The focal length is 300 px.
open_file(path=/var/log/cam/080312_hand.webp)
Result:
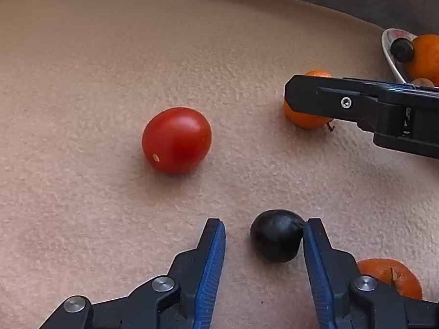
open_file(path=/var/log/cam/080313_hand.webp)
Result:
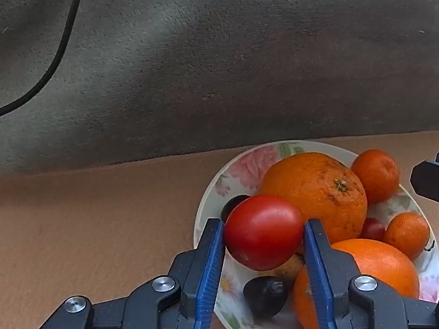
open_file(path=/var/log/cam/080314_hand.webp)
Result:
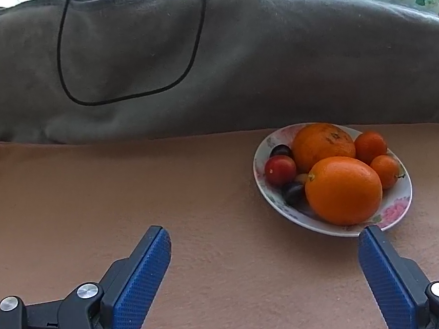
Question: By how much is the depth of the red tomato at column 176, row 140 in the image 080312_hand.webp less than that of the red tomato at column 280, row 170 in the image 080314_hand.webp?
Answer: 17.2 cm

